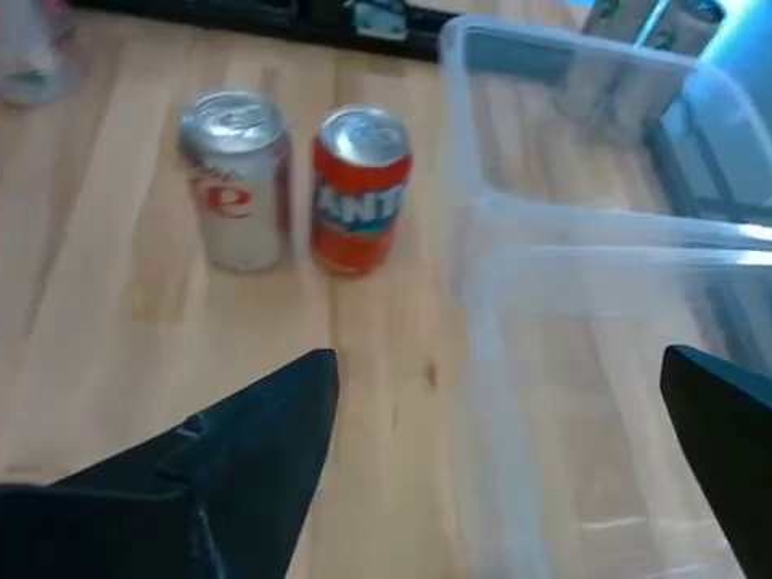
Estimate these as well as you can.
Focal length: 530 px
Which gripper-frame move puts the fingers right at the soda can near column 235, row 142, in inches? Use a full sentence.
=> Relative to the gripper's fingertips, the soda can near column 235, row 142 is positioned 5.6 in left, 1.1 in up and 8.4 in forward.
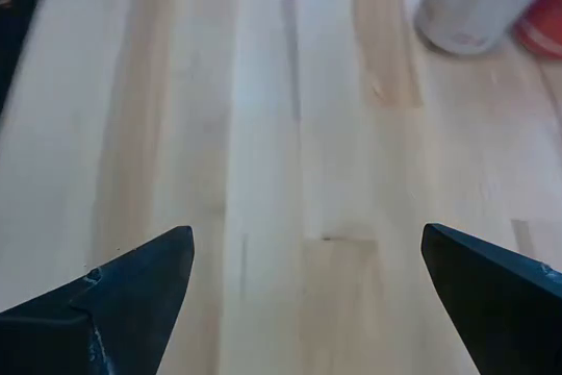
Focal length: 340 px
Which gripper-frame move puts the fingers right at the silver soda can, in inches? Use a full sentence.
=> Relative to the gripper's fingertips, the silver soda can is positioned 4.3 in right, 3.0 in up and 6.1 in forward.
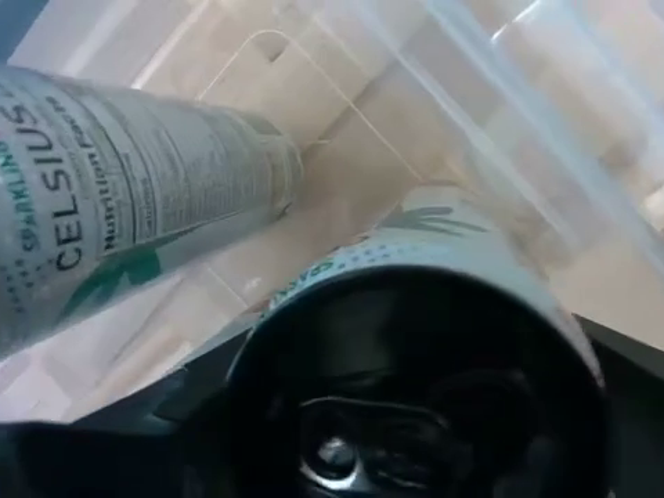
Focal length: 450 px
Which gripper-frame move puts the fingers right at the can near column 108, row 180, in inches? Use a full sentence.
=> Relative to the gripper's fingertips, the can near column 108, row 180 is positioned 2.6 in left, 1.5 in up and 0.3 in back.
